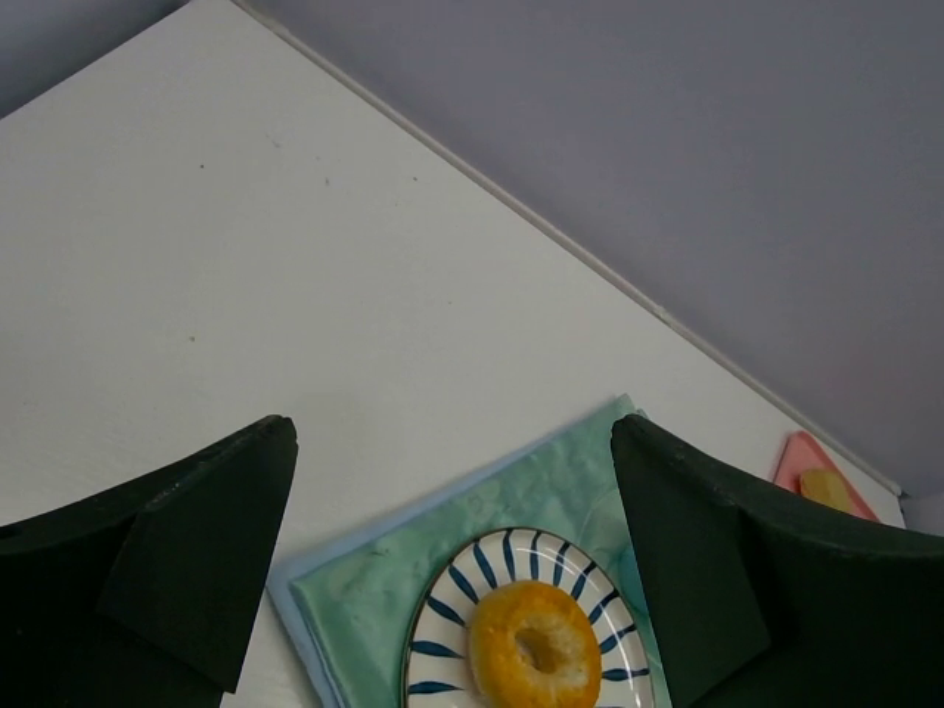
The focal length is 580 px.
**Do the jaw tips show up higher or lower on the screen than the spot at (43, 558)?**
Higher

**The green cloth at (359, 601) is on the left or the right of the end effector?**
Left

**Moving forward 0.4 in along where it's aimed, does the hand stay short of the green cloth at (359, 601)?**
Yes

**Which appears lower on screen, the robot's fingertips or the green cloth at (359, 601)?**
The green cloth at (359, 601)

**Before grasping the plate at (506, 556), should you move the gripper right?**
Yes

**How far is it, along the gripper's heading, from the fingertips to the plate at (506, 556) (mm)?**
Roughly 70 mm

